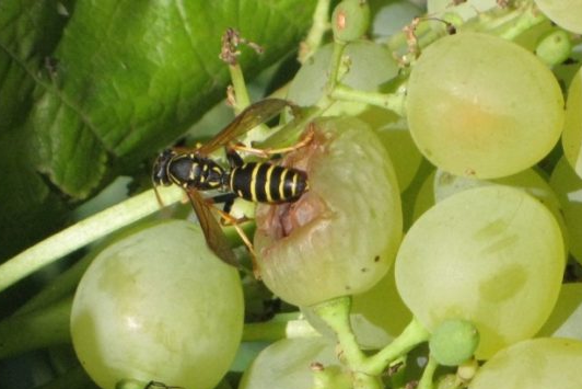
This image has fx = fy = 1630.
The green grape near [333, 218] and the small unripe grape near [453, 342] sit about 1.9 cm from each other.
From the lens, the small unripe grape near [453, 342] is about 15.3 cm away.
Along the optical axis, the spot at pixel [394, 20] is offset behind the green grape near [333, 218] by 5.5 cm.
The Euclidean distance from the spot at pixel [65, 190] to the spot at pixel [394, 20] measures 4.9 cm.
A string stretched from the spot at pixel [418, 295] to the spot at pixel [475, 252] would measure 0.7 cm.
